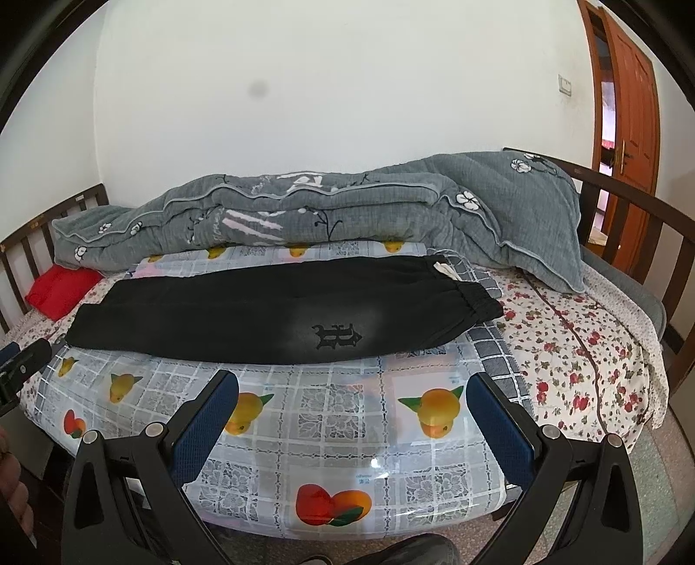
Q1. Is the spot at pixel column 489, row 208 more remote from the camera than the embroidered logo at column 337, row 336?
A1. Yes

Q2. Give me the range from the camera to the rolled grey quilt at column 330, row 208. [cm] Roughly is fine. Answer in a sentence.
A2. In camera coordinates, the rolled grey quilt at column 330, row 208 has a depth of 64 centimeters.

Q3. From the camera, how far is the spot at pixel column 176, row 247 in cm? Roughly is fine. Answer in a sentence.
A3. In camera coordinates, the spot at pixel column 176, row 247 has a depth of 71 centimeters.

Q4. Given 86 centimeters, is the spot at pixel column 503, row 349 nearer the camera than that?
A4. Yes

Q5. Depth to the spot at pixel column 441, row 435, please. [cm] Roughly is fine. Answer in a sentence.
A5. The distance from the camera to the spot at pixel column 441, row 435 is 28 centimeters.

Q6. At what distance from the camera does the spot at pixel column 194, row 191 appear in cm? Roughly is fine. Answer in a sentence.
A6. The spot at pixel column 194, row 191 sits 69 centimeters from the camera.

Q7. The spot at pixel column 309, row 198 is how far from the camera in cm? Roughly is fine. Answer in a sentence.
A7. The spot at pixel column 309, row 198 sits 64 centimeters from the camera.

